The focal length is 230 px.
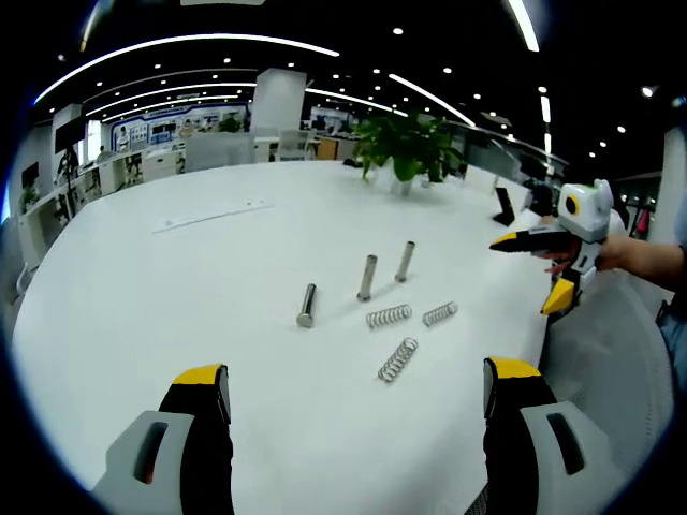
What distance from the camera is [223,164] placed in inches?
42.86

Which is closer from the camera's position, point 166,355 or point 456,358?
point 166,355

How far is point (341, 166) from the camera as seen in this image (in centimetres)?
108.3

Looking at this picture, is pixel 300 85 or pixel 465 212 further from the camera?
pixel 300 85

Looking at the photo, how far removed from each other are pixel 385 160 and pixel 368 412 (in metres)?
0.694

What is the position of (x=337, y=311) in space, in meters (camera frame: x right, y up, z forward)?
(-0.017, -0.056, 0.251)

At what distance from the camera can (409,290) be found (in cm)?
30.4

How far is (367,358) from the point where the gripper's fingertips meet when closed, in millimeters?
93

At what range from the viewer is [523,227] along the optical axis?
29.90 inches

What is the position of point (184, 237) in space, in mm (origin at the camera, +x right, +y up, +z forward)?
(-301, 42, 325)

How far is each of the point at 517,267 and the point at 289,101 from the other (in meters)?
5.308

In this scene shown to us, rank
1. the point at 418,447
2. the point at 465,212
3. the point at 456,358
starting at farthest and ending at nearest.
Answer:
the point at 465,212 → the point at 456,358 → the point at 418,447

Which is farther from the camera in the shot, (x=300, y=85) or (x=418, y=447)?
(x=300, y=85)

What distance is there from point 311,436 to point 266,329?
115 mm

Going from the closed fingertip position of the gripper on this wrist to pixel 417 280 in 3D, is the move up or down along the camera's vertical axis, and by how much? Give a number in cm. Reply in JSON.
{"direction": "up", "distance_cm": 3.0}

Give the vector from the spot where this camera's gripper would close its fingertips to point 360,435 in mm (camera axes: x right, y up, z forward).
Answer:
(2, -73, 21)

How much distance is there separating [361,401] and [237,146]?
143.5 centimetres

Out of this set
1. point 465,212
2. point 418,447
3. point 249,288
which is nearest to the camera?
point 418,447

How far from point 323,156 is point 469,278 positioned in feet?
14.304

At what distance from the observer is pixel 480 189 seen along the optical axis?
4.185 feet

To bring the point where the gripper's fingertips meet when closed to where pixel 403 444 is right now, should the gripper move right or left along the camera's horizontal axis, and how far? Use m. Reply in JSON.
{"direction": "right", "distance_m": 0.035}

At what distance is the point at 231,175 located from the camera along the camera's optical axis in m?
0.721

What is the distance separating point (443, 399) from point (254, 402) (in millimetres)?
163

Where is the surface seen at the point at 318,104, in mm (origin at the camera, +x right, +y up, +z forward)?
(-937, 4221, 5052)

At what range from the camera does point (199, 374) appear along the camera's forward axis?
0.075m

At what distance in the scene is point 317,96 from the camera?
4.904 metres

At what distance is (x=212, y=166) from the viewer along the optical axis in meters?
1.046
